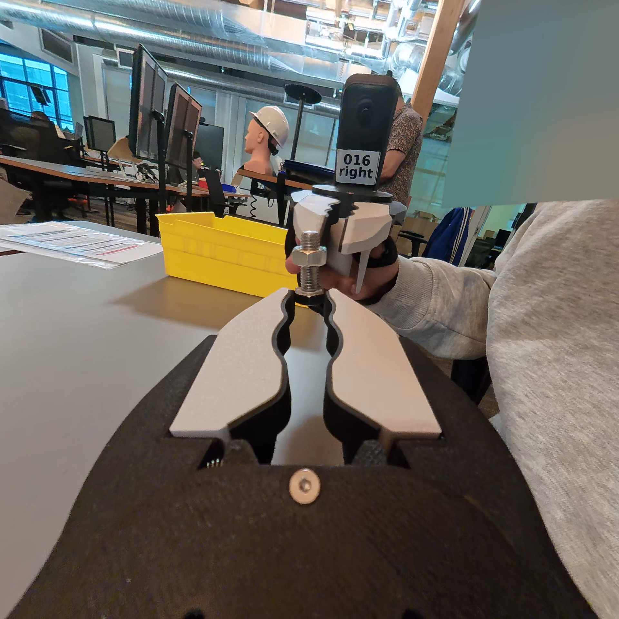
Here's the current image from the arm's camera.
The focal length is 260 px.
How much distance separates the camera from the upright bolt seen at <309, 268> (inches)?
Roughly 5.0 inches.

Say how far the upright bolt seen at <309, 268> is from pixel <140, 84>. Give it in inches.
Roughly 45.1 inches.

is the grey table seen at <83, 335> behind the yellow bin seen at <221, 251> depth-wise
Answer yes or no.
No.

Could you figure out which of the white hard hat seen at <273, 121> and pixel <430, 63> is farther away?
Pixel <430, 63>.

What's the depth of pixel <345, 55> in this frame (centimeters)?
Roughly 368.6 centimeters.

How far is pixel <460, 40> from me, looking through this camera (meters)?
Roughly 2.384 meters.

